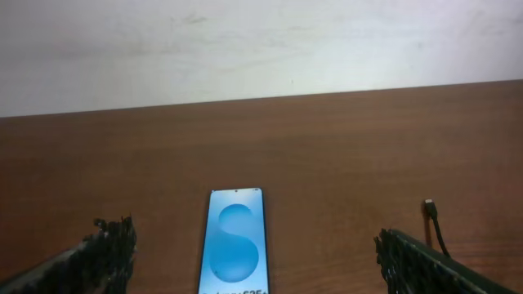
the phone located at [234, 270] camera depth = 28.7 cm
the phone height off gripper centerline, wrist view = 17.4 cm down
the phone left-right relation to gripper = left
